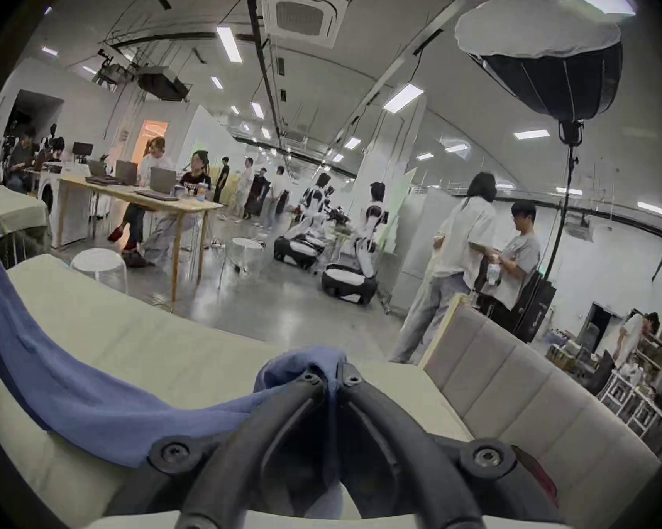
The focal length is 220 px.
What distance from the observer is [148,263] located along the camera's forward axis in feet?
5.601

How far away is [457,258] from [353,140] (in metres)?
5.996

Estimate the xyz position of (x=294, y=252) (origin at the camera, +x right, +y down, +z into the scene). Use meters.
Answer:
(-0.553, -0.180, 3.311)

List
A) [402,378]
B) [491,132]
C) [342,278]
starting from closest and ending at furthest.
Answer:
[402,378]
[342,278]
[491,132]

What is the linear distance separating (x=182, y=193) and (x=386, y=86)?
19.665ft

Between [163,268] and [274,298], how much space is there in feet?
4.059

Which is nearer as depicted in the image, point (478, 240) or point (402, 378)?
point (402, 378)

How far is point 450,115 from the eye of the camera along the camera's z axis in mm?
4697

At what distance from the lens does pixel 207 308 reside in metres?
1.566

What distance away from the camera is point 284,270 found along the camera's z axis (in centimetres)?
309.9

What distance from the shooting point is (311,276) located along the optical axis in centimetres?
325.7

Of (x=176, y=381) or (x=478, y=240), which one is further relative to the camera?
(x=478, y=240)

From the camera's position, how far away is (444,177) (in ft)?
24.882

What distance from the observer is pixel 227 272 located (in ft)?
7.738

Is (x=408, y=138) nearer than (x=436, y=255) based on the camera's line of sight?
No

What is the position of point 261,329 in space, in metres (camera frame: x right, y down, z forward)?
(-0.533, 0.500, 1.587)

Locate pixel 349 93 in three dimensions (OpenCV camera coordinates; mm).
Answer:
(524, -5314, 5471)

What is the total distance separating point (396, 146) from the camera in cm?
502.5

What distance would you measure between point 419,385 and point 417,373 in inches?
3.47

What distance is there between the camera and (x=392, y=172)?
17.048ft

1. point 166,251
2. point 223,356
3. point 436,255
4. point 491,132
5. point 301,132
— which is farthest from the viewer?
point 301,132

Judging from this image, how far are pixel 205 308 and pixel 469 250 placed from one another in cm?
198.2

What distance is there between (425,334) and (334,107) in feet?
26.010
